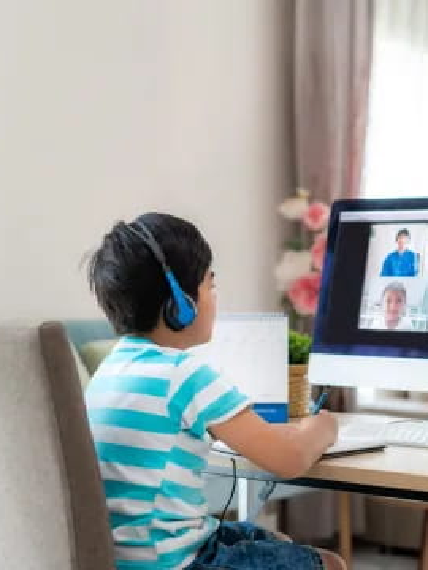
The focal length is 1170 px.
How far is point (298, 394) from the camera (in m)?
2.438
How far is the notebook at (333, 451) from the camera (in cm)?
205.9
